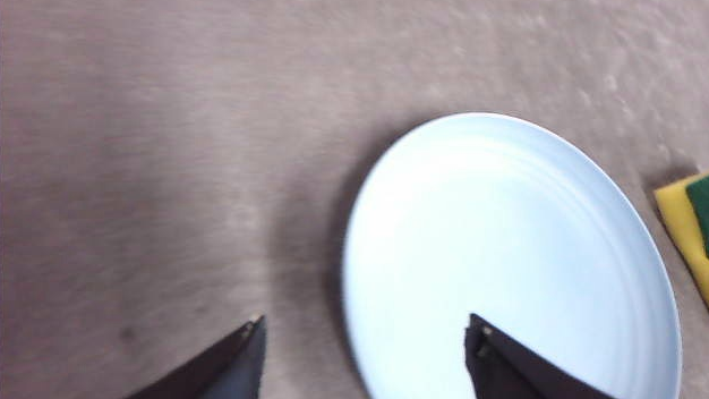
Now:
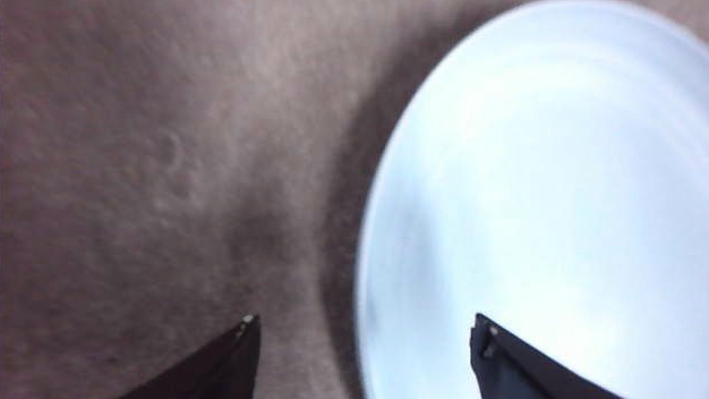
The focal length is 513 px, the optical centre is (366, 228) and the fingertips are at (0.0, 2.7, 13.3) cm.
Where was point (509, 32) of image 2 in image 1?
[442, 130]
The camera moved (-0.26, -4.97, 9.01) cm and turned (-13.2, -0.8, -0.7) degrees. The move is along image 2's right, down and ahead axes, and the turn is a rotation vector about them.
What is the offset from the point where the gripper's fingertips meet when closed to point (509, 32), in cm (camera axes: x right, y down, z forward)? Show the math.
Same point in image 1: (442, 130)
Lens distortion: small
Without the rotation = (442, 130) rotated by (13.2, 0.8, 0.7) degrees = (457, 0)
Disparity in x = 457 - 509 = -52 px
Pixels from centre = 457 - 366 = 91 px
Depth = (focal length * move right - pixels from centre * move ahead) / disparity = (513 * (-0.26) - 91 * 9.01) / (-52) = (-133.38 - 819.91) / (-52) = -953.29 / (-52) = 18.3 cm
Right of the camera = (x - centre x) * depth / focal length = (509 - 366) * 18.3 / 513 = 5.1 cm
Down from the camera = (y - centre y) * depth / focal length = (32 - 228) * 18.3 / 513 = -7.0 cm
Offset = (right, down, depth) - fingertips = (5.1, -7.0, 18.3) - (0.0, 2.7, 13.3) = (5.1, -9.7, 5.0) cm
Is that point where the fingertips would close? no
